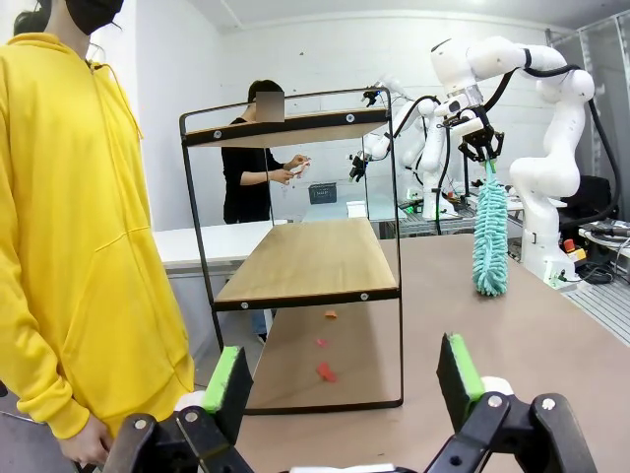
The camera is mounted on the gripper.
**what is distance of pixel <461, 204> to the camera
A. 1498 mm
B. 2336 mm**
B

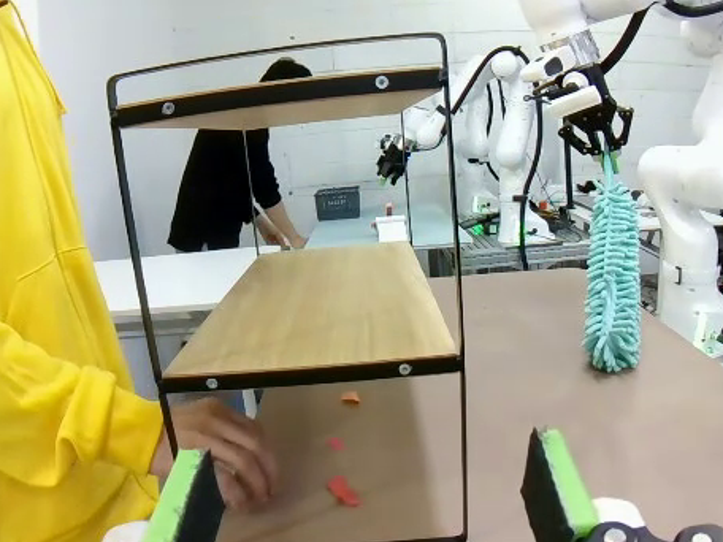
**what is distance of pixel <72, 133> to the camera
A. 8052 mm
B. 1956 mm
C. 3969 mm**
B

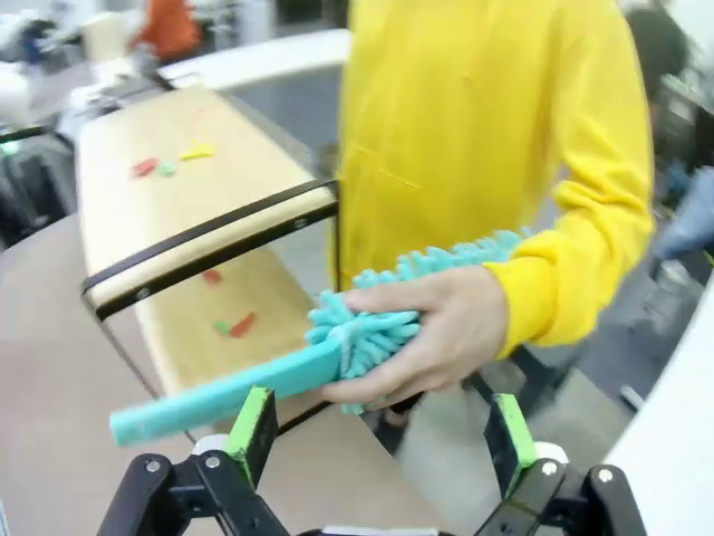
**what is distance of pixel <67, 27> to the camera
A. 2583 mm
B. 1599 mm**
A

